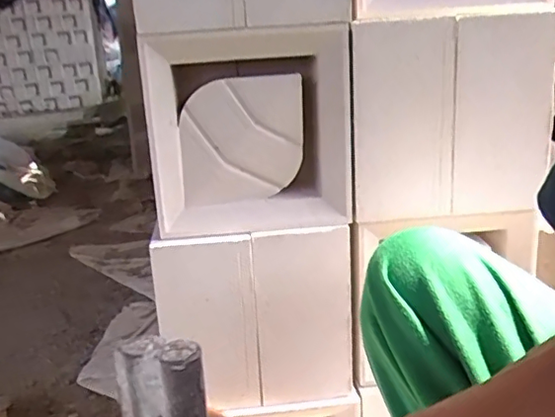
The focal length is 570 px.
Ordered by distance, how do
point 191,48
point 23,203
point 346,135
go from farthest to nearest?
1. point 23,203
2. point 346,135
3. point 191,48

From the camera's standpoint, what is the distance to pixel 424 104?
1.873ft

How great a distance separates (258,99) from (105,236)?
4.633 ft

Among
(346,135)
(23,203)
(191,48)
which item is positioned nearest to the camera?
(191,48)

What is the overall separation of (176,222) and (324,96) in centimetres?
19.9

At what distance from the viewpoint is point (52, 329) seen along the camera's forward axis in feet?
4.197

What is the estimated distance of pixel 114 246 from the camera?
1.777 meters

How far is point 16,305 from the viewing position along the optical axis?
1.374 metres

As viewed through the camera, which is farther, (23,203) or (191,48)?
(23,203)

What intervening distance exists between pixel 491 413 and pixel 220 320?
0.360m

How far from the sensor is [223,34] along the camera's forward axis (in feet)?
1.718

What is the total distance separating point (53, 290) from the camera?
4.644ft

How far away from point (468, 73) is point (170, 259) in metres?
0.348

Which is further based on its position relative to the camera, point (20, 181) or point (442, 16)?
point (20, 181)

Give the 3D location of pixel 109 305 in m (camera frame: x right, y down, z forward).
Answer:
(-0.404, 0.233, 1.374)

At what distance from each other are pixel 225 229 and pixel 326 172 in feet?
0.401

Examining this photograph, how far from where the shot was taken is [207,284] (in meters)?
0.585

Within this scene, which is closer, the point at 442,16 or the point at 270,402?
the point at 442,16

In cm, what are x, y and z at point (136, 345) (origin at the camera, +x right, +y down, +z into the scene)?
(-5.2, 5.1, 21.2)

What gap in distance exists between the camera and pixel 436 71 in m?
0.564

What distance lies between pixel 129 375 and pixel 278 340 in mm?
425

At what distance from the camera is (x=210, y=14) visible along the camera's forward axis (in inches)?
20.60

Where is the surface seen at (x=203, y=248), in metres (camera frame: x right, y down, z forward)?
(-0.073, 0.040, 0.569)
